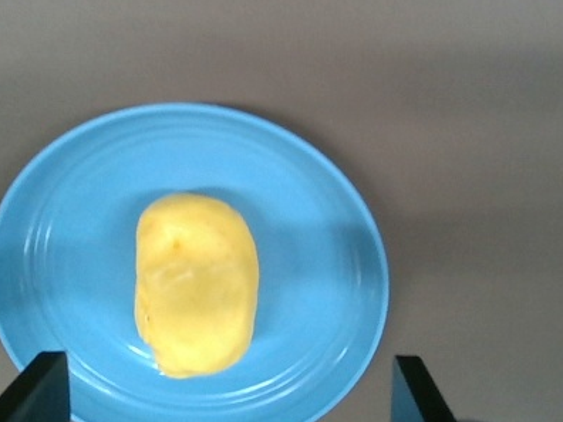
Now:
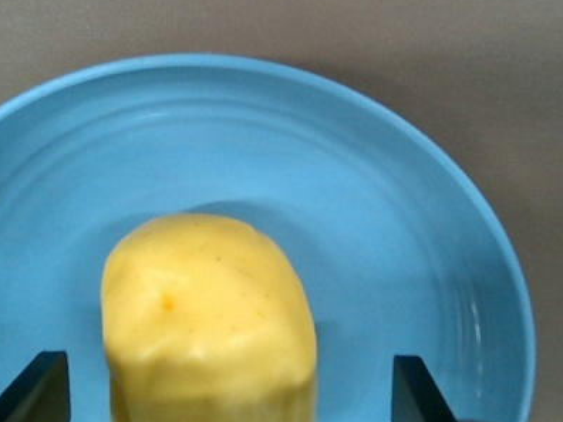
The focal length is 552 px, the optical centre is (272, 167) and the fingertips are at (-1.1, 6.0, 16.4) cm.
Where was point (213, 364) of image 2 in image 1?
[198, 280]
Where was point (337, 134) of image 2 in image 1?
[283, 153]
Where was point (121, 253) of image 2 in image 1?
[151, 213]
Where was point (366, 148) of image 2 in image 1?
[299, 163]
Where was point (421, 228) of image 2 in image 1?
[327, 208]
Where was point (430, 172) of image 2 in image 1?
[334, 182]
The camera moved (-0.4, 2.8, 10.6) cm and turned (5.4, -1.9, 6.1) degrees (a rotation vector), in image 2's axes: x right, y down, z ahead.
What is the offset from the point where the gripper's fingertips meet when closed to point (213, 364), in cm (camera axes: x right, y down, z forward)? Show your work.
Same point in image 1: (198, 280)
Lens distortion: small, but the point shifts too little to triangulate reliably
Depth by eye ≈ 13.4 cm
Right of the camera = (x − centre x) × depth ÷ focal length = (213 − 272) × 13.4 ÷ 552 = -1.4 cm
Down from the camera = (y − centre y) × depth ÷ focal length = (364 − 167) × 13.4 ÷ 552 = 4.8 cm
From the fingertips = (right, down, depth) − fingertips = (-1.4, 4.8, 13.4) − (-1.1, 6.0, 16.4) = (-0.3, -1.2, -3.0) cm
Between the fingers? maybe
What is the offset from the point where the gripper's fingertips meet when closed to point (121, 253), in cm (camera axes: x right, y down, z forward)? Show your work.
Same point in image 1: (151, 213)
Lens distortion: small
Without the rotation = (151, 213) rotated by (-5.4, 1.9, -6.1) degrees = (177, 277)
Parallax in x = 177 − 121 = 56 px
Pixels from centre = 177 − 272 = -95 px
Depth = (focal length × move right − pixels from centre × move ahead) ÷ parallax = (552 × (-0.4) − (-95) × 10.6) ÷ 56 = (-220.8 − (-1007)) ÷ 56 = 786.2 ÷ 56 = 14.0 cm
Right of the camera = (x − centre x) × depth ÷ focal length = (121 − 272) × 14.0 ÷ 552 = -3.8 cm
Down from the camera = (y − centre y) × depth ÷ focal length = (253 − 167) × 14.0 ÷ 552 = 2.2 cm
From the fingertips = (right, down, depth) − fingertips = (-3.8, 2.2, 14.0) − (-1.1, 6.0, 16.4) = (-2.7, -3.8, -2.4) cm
Between the fingers? no
